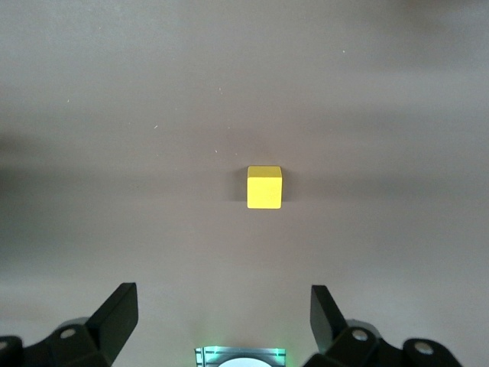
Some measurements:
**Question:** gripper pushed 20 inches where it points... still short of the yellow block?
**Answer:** No

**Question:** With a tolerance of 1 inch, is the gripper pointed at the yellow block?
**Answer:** No

